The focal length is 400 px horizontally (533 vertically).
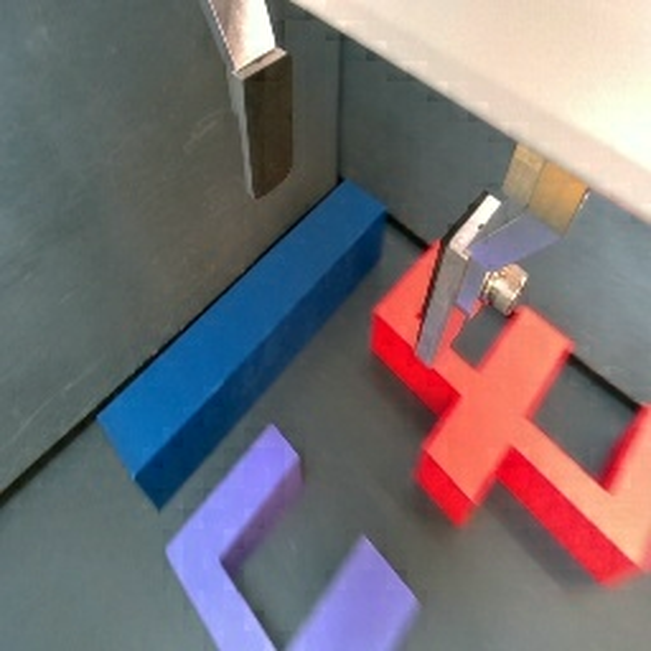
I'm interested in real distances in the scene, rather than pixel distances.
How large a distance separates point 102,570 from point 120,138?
0.189 meters

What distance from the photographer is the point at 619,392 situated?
245 millimetres

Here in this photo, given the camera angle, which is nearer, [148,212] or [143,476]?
[143,476]

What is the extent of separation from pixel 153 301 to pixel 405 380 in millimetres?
166

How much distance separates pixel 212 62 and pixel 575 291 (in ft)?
0.881

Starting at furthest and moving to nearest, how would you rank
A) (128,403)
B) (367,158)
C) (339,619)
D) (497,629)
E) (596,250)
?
(367,158) → (596,250) → (128,403) → (497,629) → (339,619)

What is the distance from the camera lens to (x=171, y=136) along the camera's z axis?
0.264 meters

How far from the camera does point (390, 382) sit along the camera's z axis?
0.835 feet

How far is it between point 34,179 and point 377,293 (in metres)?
0.218

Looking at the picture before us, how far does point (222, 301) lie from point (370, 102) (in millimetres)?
179

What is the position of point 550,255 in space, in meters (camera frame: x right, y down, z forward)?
(0.151, -0.036, 0.257)

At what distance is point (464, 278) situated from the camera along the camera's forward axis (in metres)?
0.114

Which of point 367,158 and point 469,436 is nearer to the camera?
point 469,436

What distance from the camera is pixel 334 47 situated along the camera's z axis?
31.9cm

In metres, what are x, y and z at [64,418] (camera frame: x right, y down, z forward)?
(-0.149, 0.040, 0.232)

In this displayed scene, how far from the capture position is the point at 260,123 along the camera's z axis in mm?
148

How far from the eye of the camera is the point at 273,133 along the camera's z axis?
152 millimetres

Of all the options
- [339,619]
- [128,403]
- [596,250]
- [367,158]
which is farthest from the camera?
[367,158]

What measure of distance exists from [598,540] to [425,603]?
8.4 cm

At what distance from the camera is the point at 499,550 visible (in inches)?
8.09

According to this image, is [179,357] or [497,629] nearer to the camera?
[497,629]

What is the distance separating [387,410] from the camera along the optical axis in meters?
0.245

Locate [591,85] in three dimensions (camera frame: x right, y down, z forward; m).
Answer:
(0.039, -0.026, 0.057)
